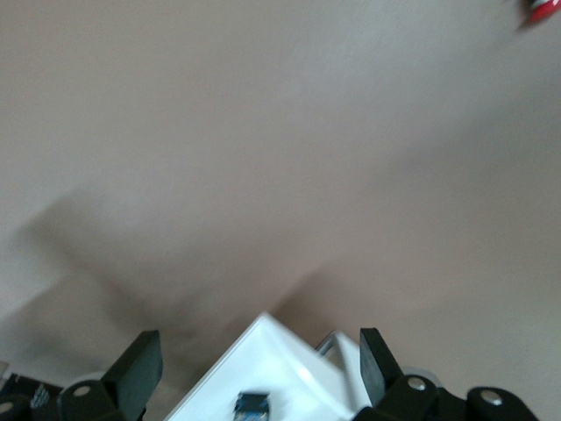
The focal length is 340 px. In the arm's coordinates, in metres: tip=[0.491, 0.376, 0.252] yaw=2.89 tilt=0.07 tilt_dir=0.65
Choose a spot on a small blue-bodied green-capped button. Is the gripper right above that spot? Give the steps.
Small blue-bodied green-capped button: pixel (252, 404)
Spot straight below the gripper: (280, 226)
Gap right in the image ≈ -0.030 m
Gap up in the image ≈ -0.188 m
Image right, in the arm's axes = (cos(yaw), sin(yaw)) = (cos(2.89), sin(2.89)) = (-0.969, 0.249)
Image up, in the arm's axes = (-sin(yaw), cos(yaw)) = (-0.249, -0.969)
Move = gap right × image right + gap up × image up = -0.030 × (-0.969, 0.249) + (-0.188) × (-0.249, -0.969) = (0.076, 0.175) m
New position = tip + move = (0.491, 0.376) + (0.076, 0.175) = (0.567, 0.551) m
Distance to move = √(0.076² + 0.175²) = 0.191 m
Lined up (within 0.02 m)? 0.191 ≥ 0.02, so no
